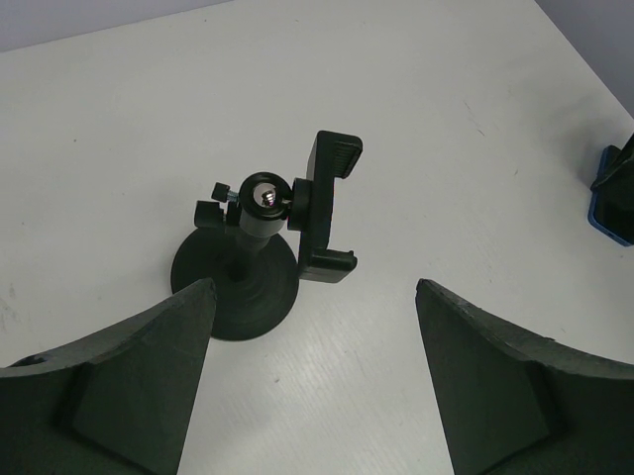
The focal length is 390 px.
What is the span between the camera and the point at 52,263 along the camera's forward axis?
1.032ft

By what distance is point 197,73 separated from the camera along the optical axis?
413 millimetres

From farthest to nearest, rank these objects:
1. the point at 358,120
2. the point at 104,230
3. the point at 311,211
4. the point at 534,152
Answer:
the point at 534,152 → the point at 358,120 → the point at 104,230 → the point at 311,211

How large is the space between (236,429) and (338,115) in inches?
13.32

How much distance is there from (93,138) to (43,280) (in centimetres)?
13.8

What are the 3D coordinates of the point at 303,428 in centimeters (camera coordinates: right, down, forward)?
(-1.4, 15.5, 32.4)

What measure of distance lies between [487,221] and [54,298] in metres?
0.439

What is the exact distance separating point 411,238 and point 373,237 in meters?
0.044

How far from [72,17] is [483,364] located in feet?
1.535

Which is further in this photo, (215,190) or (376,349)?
(376,349)

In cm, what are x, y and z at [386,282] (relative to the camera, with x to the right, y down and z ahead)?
(6.7, 3.9, 39.1)

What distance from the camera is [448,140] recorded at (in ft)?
1.572

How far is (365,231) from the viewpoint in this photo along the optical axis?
404 millimetres

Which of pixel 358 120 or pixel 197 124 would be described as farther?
pixel 358 120

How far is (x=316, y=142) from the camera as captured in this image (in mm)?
195

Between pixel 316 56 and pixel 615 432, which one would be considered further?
pixel 316 56

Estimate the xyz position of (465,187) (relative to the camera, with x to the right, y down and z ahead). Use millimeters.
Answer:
(172, -67, 460)

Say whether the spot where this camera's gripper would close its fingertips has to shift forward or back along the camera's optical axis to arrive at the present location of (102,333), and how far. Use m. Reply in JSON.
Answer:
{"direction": "back", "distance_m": 0.056}

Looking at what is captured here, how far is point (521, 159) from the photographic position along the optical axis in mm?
503

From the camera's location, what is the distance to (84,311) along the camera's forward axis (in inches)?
12.18

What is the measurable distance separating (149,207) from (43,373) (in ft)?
1.033

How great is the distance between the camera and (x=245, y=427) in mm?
313

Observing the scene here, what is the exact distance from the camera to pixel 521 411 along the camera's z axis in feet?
0.238

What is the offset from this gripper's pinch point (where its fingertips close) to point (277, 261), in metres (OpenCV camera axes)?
(-0.037, -0.001, 0.209)

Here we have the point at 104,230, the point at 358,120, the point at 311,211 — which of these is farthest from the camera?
the point at 358,120

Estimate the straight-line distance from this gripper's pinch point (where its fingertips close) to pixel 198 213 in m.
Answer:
0.091

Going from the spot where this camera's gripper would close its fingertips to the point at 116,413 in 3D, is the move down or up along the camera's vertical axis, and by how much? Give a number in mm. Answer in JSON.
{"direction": "down", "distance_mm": 17}
